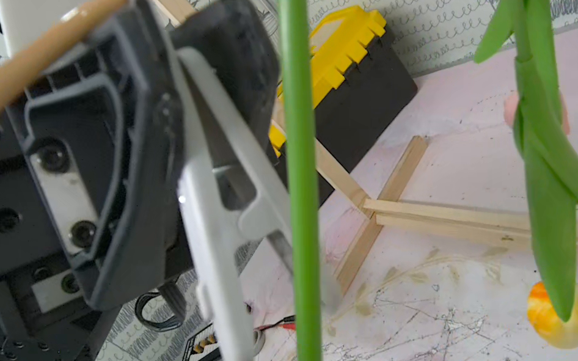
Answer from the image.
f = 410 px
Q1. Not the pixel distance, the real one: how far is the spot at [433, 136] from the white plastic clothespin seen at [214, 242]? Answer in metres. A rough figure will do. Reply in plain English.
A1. The spot at [433, 136] and the white plastic clothespin seen at [214, 242] sit about 0.59 metres from each other.

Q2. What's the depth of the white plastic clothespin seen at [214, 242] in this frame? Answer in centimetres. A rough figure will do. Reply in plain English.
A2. The distance from the camera to the white plastic clothespin seen at [214, 242] is 8 centimetres.

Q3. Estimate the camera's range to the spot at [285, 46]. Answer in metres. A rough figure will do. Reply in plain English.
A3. Along the camera's viewing axis, the spot at [285, 46] is 0.06 metres out.

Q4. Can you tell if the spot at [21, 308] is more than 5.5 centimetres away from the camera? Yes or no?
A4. Yes

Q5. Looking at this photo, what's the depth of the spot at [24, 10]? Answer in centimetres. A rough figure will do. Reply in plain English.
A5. The camera sees the spot at [24, 10] at a depth of 14 centimetres.

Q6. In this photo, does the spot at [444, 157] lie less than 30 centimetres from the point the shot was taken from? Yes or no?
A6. No

